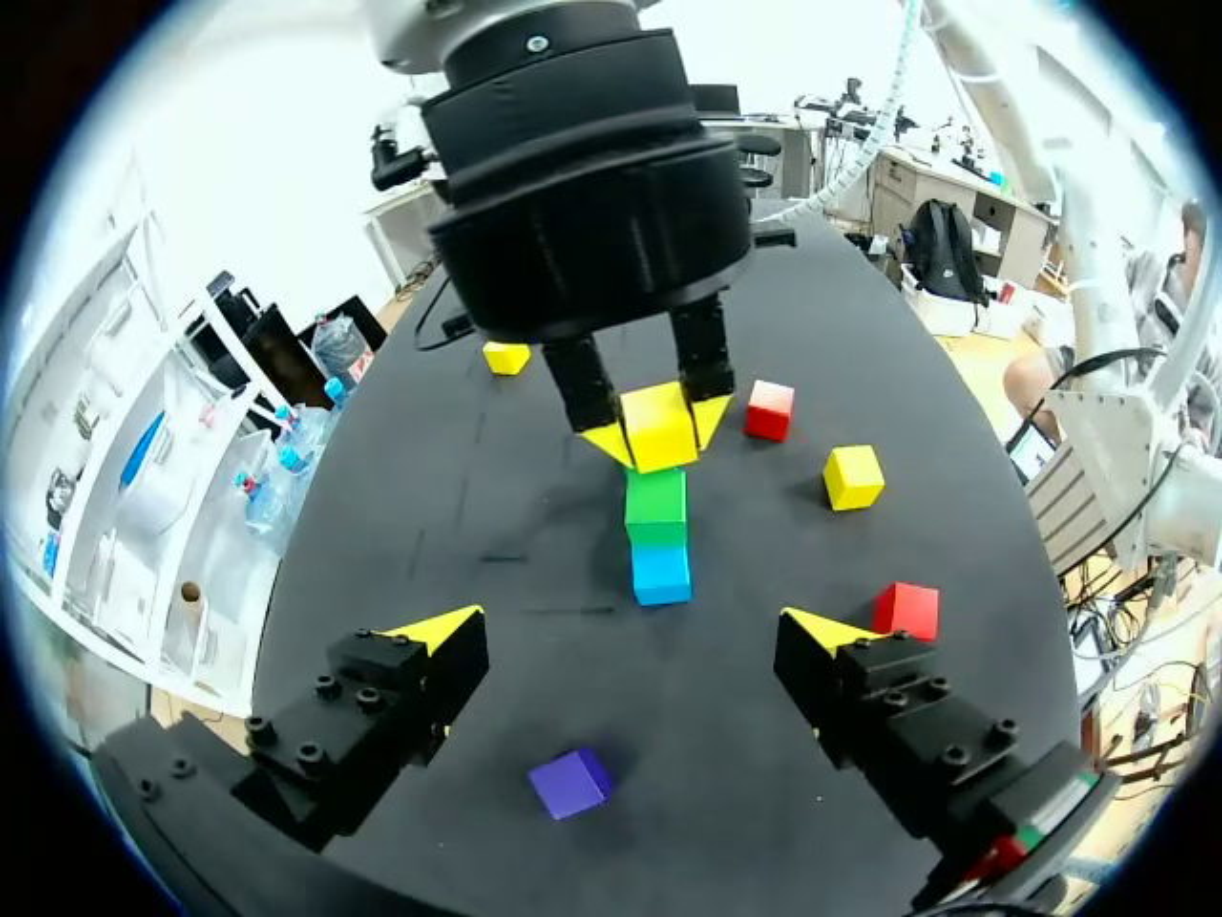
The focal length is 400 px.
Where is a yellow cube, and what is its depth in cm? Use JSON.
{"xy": [854, 482], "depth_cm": 21.7}
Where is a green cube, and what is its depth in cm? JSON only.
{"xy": [655, 507], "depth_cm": 19.7}
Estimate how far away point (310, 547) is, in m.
0.286
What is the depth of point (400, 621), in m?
0.236
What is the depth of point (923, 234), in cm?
116.6
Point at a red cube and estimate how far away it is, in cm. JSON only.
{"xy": [770, 409], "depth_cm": 26.0}
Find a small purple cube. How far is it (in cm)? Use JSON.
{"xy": [569, 784], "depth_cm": 14.7}
